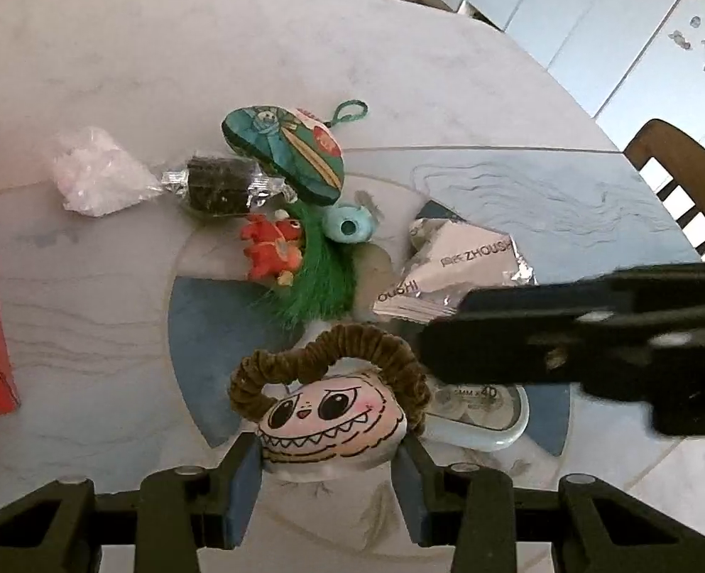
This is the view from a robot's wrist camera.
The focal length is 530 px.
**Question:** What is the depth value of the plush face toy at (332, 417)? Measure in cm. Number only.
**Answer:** 14.3

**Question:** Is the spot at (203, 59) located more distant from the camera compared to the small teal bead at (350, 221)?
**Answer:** yes

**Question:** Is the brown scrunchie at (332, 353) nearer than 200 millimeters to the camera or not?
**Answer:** yes

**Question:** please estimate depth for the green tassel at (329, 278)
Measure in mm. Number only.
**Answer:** 284

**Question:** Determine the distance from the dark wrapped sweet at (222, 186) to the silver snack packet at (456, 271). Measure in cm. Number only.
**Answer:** 13.2

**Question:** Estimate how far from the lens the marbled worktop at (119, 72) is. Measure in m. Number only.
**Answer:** 0.344

